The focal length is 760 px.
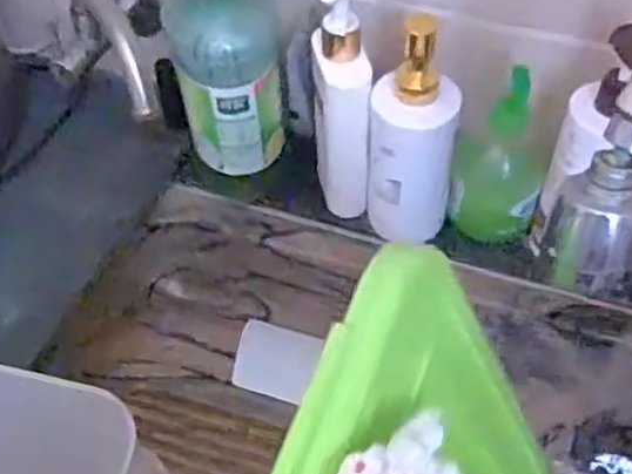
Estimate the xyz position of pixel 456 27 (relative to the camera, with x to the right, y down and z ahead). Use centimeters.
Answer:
(12.2, -17.9, 67.6)

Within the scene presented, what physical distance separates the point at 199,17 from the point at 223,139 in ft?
0.370

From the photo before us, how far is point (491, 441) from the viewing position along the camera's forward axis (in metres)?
0.444

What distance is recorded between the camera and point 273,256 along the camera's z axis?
79.6 cm

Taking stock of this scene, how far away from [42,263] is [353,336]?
51.7 centimetres

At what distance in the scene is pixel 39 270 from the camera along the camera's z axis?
747mm

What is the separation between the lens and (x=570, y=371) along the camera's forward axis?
2.381 ft

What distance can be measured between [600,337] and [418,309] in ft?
1.368

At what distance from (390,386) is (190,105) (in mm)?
453

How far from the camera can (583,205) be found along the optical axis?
0.379 meters

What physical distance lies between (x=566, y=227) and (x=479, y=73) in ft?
1.034

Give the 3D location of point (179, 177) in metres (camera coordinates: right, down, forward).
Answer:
(-0.138, -0.058, 0.790)

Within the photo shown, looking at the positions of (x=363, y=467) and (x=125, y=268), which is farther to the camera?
(x=125, y=268)

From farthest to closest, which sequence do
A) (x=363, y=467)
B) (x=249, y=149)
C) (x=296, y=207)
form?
1. (x=296, y=207)
2. (x=249, y=149)
3. (x=363, y=467)

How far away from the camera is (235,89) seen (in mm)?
654

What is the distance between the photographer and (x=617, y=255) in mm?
378

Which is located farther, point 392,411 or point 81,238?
point 81,238

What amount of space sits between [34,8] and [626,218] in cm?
61.4

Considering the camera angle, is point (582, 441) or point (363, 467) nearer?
point (363, 467)

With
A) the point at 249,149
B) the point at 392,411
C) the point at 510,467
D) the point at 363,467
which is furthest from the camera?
the point at 249,149

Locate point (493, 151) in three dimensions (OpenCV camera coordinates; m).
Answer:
(0.156, -0.073, 0.672)

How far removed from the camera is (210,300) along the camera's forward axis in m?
0.789

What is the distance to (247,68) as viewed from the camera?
0.646m
